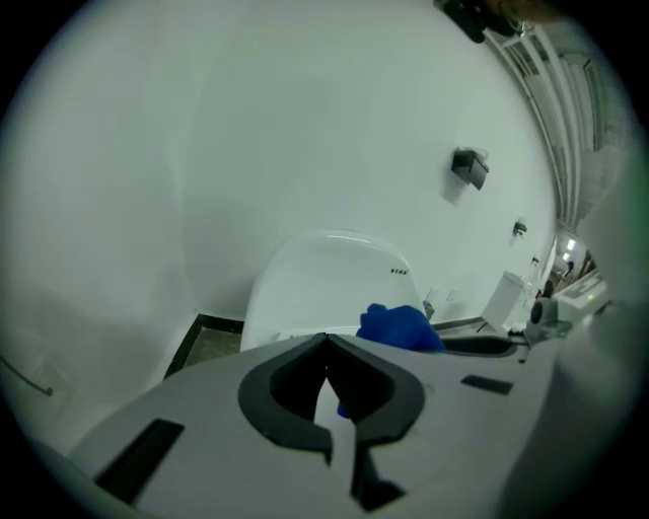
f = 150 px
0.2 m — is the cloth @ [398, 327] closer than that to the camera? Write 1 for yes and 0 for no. 1
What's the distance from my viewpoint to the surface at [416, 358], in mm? About 65 mm.
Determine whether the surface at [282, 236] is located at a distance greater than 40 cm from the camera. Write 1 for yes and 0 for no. 1
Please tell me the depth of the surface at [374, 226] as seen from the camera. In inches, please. About 22.9 in.
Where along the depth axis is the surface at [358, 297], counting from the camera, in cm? About 32.2 cm.
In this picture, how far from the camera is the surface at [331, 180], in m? About 0.490 m.
